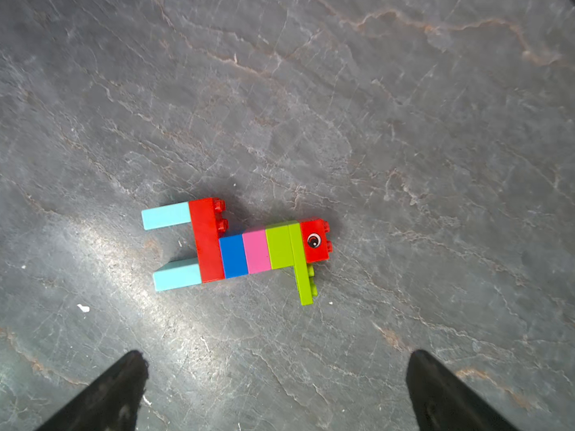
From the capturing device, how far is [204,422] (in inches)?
10.28

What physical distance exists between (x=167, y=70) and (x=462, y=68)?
272mm

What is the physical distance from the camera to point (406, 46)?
248 millimetres

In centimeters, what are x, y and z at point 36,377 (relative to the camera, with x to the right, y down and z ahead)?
(-23.3, 14.0, 24.9)

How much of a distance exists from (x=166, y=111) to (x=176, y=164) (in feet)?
0.148

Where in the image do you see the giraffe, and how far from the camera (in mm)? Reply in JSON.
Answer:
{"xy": [239, 248], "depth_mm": 222}

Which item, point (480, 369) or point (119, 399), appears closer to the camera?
point (119, 399)

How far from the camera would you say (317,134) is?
0.249 m

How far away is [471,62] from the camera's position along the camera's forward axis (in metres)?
0.252

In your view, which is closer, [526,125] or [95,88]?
[95,88]

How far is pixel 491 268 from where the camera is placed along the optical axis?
266 mm

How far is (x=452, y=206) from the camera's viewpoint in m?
0.260

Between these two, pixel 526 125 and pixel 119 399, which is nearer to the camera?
pixel 119 399

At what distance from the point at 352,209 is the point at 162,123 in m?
0.190

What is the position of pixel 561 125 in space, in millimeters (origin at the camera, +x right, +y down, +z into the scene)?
(257, -80, 261)

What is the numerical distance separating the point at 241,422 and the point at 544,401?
0.294 meters

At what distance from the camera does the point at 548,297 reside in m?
0.271

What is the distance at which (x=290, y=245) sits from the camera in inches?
8.82

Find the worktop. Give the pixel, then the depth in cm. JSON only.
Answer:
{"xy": [444, 131], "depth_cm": 25.5}
